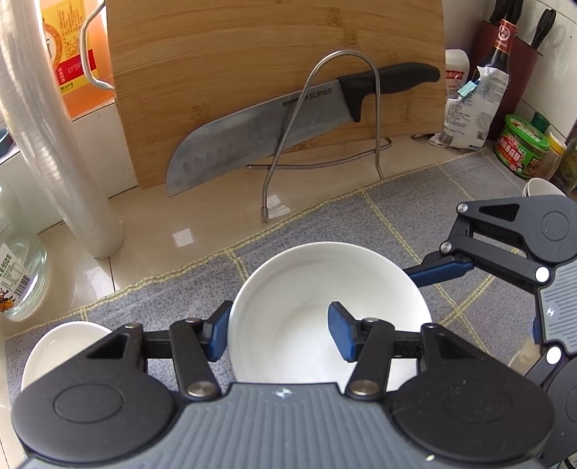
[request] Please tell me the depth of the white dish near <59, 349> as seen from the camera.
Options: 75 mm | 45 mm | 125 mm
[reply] 125 mm
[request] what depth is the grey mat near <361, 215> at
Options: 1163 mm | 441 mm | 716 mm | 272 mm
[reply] 272 mm
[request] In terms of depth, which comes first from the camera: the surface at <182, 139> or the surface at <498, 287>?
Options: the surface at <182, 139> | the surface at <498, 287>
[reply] the surface at <182, 139>
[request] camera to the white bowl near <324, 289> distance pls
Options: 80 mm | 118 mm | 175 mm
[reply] 175 mm
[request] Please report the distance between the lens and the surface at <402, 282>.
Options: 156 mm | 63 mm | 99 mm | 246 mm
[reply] 156 mm
